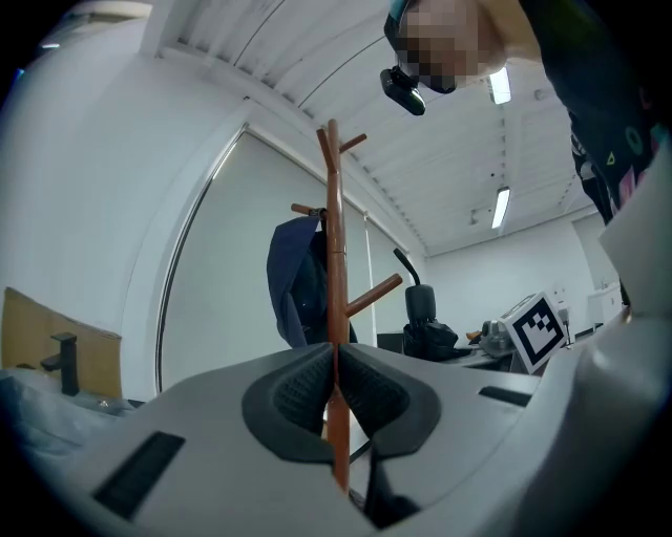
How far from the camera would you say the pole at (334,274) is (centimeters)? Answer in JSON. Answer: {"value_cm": 24.0}
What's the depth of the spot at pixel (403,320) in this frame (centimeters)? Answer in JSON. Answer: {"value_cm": 263.3}
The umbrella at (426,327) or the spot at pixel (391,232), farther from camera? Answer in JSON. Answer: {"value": "spot at pixel (391,232)"}
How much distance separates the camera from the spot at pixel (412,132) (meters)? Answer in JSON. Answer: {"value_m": 1.376}
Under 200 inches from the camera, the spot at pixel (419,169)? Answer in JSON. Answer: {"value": true}
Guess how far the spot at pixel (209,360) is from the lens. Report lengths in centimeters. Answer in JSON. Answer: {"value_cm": 60.8}
